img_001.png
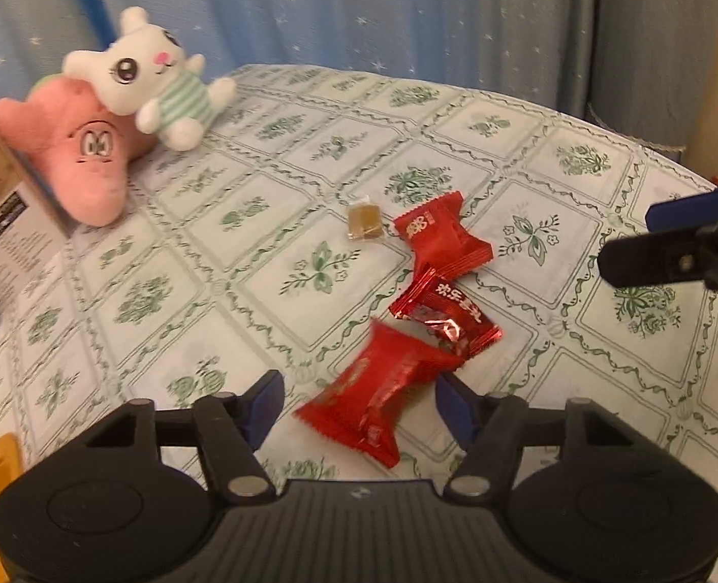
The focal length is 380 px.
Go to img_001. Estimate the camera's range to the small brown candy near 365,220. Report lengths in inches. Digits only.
9.5
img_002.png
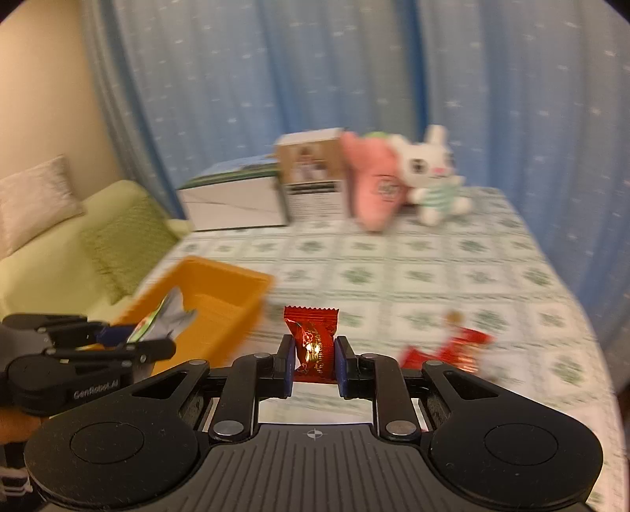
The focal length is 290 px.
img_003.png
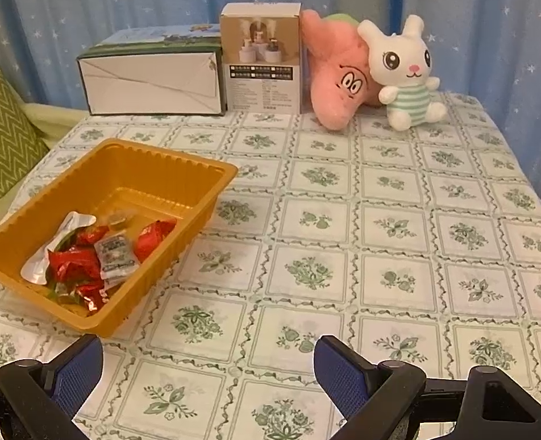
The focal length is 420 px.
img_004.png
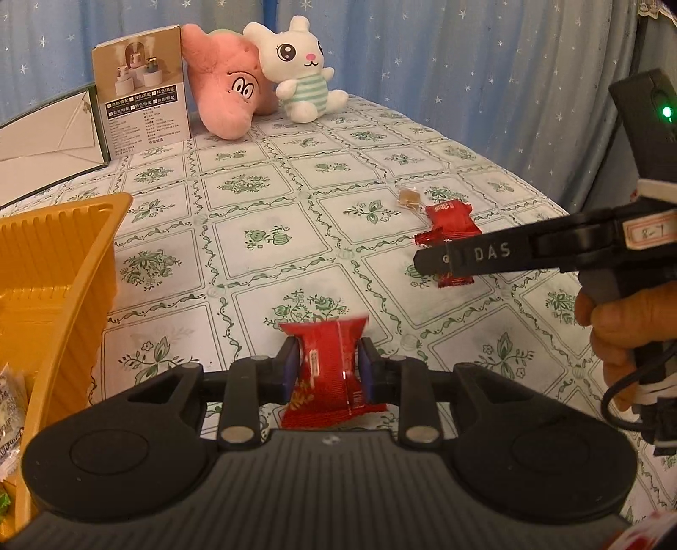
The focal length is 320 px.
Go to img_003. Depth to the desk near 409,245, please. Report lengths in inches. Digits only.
19.5
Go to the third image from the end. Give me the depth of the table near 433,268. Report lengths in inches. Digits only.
17.7
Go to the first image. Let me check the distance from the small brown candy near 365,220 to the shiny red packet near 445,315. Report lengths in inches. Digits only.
3.6
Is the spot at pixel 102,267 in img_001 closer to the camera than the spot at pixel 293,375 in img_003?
yes
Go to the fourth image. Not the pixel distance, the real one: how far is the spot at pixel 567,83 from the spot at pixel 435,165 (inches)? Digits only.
34.0
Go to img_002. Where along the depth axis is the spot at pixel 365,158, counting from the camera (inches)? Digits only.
22.0
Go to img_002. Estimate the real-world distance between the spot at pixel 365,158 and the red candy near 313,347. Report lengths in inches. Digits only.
20.0
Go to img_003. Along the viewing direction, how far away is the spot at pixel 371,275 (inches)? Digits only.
18.2
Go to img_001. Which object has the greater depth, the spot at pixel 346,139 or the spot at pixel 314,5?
spot at pixel 314,5
